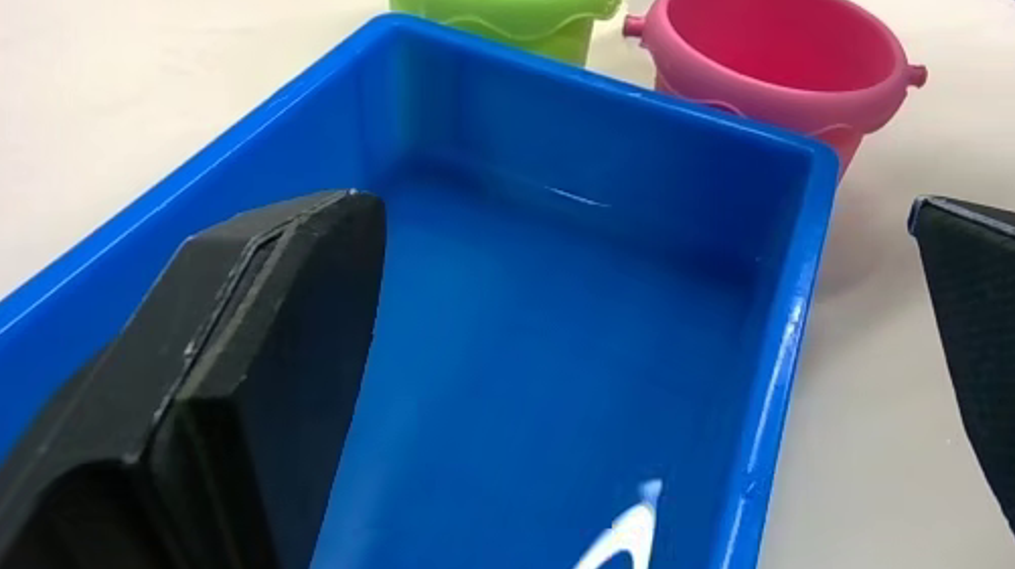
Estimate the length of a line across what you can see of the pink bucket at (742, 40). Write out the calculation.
Actual size: about 11.6 cm
Edges: (656, 2), (897, 109)
Size in pixels = sqrt((897 - 656)^2 + (109 - 2)^2) = 264 px
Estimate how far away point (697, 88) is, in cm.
33.4
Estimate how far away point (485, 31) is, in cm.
35.9
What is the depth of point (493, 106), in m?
0.336
